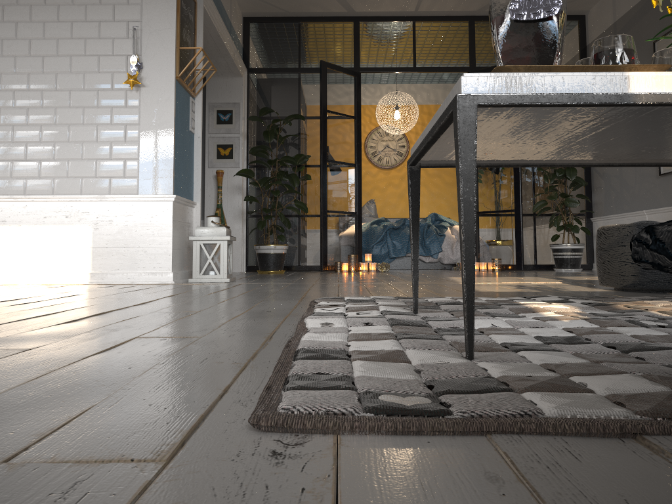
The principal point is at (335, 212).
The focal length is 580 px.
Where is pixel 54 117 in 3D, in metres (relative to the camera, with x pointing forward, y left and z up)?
(3.94, 1.91, 0.65)

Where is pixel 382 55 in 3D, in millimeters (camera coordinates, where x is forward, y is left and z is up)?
(6836, -545, 1847)

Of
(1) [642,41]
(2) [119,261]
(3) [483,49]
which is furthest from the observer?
(3) [483,49]

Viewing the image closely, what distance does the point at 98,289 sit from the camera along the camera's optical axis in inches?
128

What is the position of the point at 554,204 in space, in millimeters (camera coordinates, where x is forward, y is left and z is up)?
(6696, -2524, 91)

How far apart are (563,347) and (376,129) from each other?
8.46 metres

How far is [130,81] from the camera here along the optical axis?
3887 millimetres

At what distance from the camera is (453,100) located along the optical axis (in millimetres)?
1028

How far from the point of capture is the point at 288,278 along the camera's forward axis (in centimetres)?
457

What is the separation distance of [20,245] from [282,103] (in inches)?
141

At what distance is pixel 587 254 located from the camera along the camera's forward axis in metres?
6.64

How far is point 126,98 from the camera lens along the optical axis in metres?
3.95

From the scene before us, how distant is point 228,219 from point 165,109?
2722mm

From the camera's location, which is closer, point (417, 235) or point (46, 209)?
point (417, 235)

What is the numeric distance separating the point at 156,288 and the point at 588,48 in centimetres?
574

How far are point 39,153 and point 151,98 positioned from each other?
835 millimetres

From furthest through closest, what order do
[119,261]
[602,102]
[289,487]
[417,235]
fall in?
[119,261]
[417,235]
[602,102]
[289,487]

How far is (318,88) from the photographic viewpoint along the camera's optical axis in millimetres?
6808

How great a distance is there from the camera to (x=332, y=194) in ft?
20.9

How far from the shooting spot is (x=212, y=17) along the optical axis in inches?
200

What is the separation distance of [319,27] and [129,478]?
680 cm

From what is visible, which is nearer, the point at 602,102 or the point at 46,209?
the point at 602,102

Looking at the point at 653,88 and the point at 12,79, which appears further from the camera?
the point at 12,79
